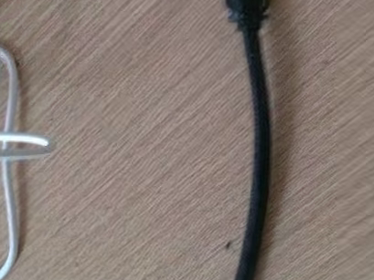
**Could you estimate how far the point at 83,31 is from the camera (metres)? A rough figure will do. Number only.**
0.22

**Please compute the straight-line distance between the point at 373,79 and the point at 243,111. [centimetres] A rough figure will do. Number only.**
4

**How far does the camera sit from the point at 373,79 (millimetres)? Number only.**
178

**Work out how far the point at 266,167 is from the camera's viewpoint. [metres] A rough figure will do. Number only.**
0.19

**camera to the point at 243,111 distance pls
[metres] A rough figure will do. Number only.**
0.19

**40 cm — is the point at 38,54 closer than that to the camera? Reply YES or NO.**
YES

